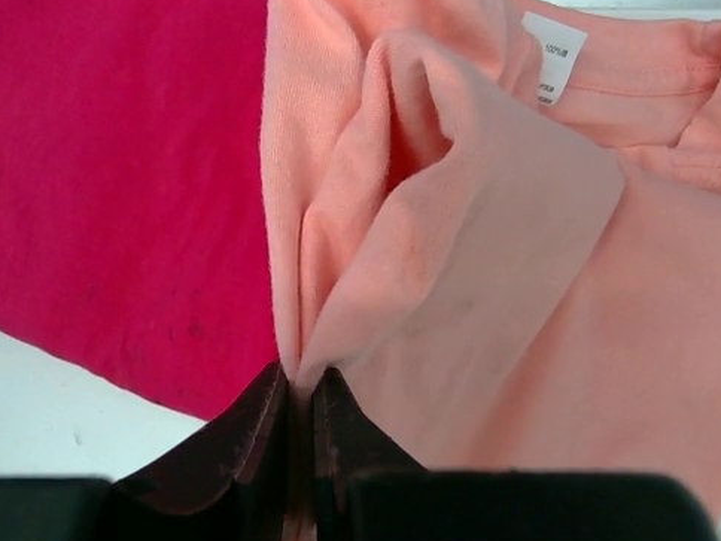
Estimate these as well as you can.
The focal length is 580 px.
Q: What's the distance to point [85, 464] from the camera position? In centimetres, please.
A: about 33.0 centimetres
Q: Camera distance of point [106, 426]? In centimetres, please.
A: about 32.5 centimetres
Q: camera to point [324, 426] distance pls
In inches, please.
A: about 3.9 inches
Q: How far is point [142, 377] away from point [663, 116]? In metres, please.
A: about 0.260 metres
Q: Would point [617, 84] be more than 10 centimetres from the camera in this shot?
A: yes
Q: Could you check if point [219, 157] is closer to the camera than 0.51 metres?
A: yes
